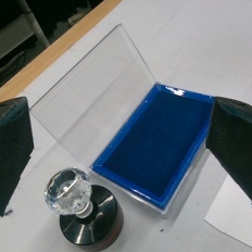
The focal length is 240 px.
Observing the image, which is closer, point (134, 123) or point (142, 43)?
point (134, 123)

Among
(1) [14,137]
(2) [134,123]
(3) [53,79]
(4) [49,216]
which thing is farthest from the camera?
(3) [53,79]

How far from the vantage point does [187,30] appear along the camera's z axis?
1.253ft

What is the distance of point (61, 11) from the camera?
6.536 feet

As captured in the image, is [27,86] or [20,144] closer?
[20,144]

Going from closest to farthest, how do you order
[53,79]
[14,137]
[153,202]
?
[14,137] < [153,202] < [53,79]

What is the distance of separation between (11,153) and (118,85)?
0.197 m

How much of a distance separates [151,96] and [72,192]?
16.0 centimetres

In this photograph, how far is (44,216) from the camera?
0.755 feet

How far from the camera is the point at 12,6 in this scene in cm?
150.8

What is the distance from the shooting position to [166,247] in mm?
189

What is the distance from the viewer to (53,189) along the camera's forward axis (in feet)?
0.536

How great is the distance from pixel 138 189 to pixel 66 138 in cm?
8.6

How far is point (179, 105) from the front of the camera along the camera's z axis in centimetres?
26.2

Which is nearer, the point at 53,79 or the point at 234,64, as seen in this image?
the point at 234,64

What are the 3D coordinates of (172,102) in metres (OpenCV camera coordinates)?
(0.051, -0.026, 0.268)

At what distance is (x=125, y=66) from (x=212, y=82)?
109mm

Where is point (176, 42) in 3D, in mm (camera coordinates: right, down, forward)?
(76, -127, 366)

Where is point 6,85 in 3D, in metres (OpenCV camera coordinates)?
(-0.236, -0.081, 0.450)

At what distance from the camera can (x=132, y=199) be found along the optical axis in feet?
0.727

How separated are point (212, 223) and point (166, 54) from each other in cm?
24.2

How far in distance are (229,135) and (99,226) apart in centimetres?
13.5

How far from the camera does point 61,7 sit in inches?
78.01
